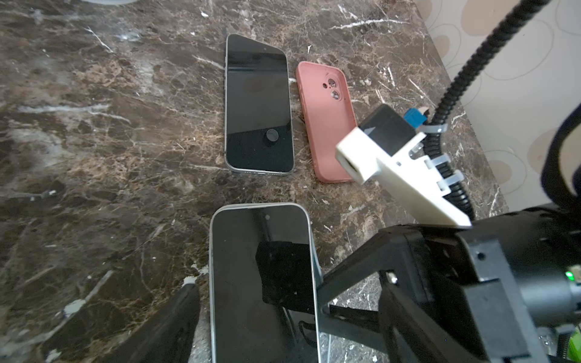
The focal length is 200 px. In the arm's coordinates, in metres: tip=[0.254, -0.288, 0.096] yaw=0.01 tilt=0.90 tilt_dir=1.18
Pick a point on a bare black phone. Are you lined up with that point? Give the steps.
Bare black phone: pixel (257, 106)
Where the gripper would land if it went straight down: (254, 288)
Error right in the image ~ 0.006 m
Error up in the image ~ 0.158 m
Image right, in the arm's axes = (cos(yaw), sin(yaw)) = (cos(0.01), sin(0.01)) = (1.000, 0.010)
Image up, in the arm's axes = (-sin(yaw), cos(yaw)) = (-0.010, 1.000)
Move = error right * image right + error up * image up = 0.006 * (1.000, 0.010) + 0.158 * (-0.010, 1.000) = (0.004, 0.158) m
Goal = tip + move = (0.254, -0.288) + (0.004, 0.158) = (0.258, -0.130) m
Length of the move = sqrt(0.004**2 + 0.158**2) = 0.158 m
Lined up (within 0.02 m)? 0.158 >= 0.02, so no
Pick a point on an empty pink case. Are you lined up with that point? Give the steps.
Empty pink case: pixel (327, 122)
Where the gripper would land if it went straight down: (254, 288)
Error right in the image ~ 0.098 m
Error up in the image ~ 0.168 m
Image right, in the arm's axes = (cos(yaw), sin(yaw)) = (cos(0.01), sin(0.01)) = (1.000, 0.010)
Image up, in the arm's axes = (-sin(yaw), cos(yaw)) = (-0.010, 1.000)
Move = error right * image right + error up * image up = 0.098 * (1.000, 0.010) + 0.168 * (-0.010, 1.000) = (0.096, 0.169) m
Goal = tip + move = (0.254, -0.288) + (0.096, 0.169) = (0.350, -0.119) m
Length of the move = sqrt(0.096**2 + 0.169**2) = 0.194 m
Lined up (within 0.02 m)? 0.194 >= 0.02, so no
